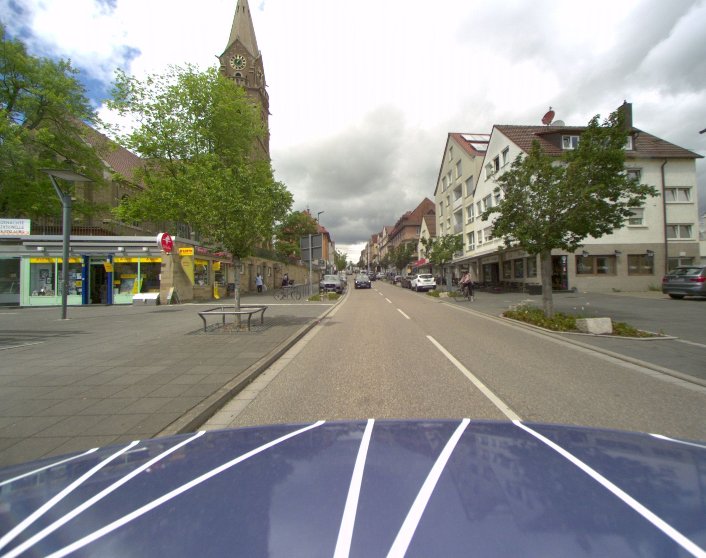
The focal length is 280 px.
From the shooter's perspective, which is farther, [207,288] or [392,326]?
[207,288]

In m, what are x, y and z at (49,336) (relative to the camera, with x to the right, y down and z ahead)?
(-7.99, 1.53, 8.07)

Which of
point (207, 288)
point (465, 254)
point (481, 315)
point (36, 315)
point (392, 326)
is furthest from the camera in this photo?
point (465, 254)

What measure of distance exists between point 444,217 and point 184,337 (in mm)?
32585

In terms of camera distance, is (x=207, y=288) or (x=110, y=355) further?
(x=207, y=288)

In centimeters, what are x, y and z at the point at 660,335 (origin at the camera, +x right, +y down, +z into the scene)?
(768, 140, 649)

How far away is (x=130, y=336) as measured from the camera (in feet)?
25.7

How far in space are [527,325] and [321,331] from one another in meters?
6.41

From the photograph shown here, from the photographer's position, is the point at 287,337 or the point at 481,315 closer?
the point at 287,337

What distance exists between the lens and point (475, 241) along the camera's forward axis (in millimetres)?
26110

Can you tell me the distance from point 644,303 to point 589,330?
9.15 metres

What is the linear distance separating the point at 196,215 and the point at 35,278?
15060mm

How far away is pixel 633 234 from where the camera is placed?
55.6ft

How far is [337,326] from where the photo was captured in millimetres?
9703

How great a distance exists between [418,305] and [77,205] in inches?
1300

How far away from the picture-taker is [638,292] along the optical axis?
16287 millimetres

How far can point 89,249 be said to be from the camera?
1570 centimetres

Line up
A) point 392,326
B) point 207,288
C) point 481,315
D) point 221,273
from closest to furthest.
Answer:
point 392,326 → point 481,315 → point 207,288 → point 221,273

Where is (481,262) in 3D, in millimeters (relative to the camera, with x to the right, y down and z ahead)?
(12114, -1530, 25545)

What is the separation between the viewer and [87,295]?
15.8 meters

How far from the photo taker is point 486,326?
883 centimetres

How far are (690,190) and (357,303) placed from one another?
911 inches

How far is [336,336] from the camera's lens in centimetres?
806
